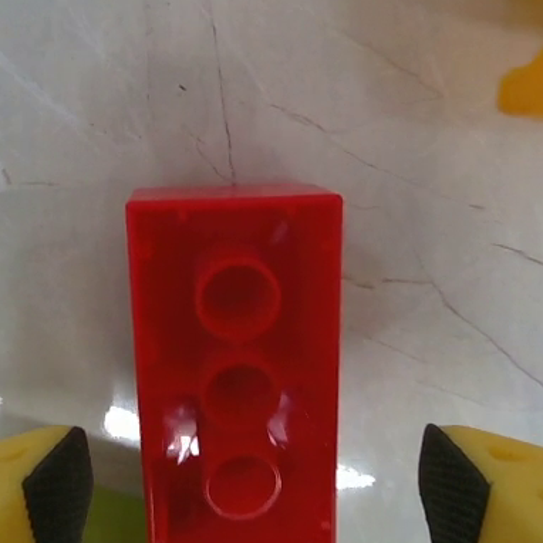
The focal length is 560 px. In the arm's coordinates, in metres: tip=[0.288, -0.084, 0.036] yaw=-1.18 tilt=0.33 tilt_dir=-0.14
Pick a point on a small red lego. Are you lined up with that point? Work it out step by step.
Small red lego: at (235, 265)
Spot straight below the gripper: (255, 456)
Gap right in the picture ≈ -0.003 m
Gap up in the picture ≈ 0.034 m
Picture right, in the arm's axes = (cos(yaw), sin(yaw)) = (cos(-1.18), sin(-1.18)) = (0.381, -0.925)
Picture up, in the arm's axes = (-sin(yaw), cos(yaw)) = (0.925, 0.381)
Move = gap right × picture right + gap up × picture up = -0.003 × (0.381, -0.925) + 0.034 × (0.925, 0.381) = (0.030, 0.016) m
Target = tip + move = (0.288, -0.084) + (0.030, 0.016) = (0.318, -0.068) m
Distance to move = √(0.030² + 0.016²) = 0.034 m
Lined up (within 0.02 m)? 0.034 ≥ 0.02, so no
